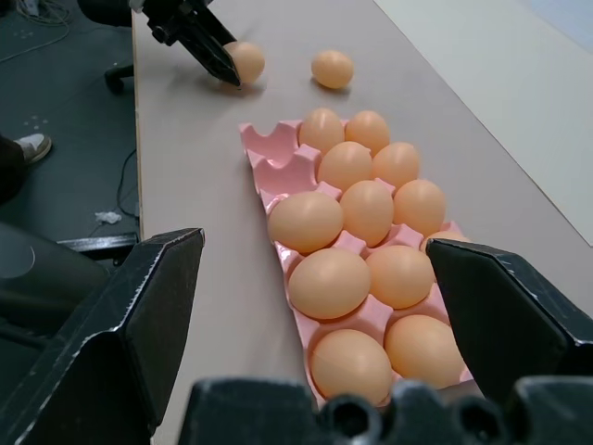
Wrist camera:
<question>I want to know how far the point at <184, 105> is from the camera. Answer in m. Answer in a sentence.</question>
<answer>The point at <184, 105> lies at roughly 0.360 m from the camera.</answer>
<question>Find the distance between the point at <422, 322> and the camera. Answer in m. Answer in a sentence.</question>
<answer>From where the picture was taken, the point at <422, 322> is about 0.205 m away.</answer>
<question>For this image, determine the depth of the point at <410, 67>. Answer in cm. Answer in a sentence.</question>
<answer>The point at <410, 67> sits 48.3 cm from the camera.</answer>
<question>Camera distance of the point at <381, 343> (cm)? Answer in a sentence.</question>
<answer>The point at <381, 343> is at a depth of 20.6 cm.</answer>
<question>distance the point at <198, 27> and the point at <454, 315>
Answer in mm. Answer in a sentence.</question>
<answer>A string stretched from the point at <198, 27> to the point at <454, 315> would measure 359 mm.</answer>
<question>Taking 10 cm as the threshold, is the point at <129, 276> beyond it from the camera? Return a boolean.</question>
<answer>false</answer>
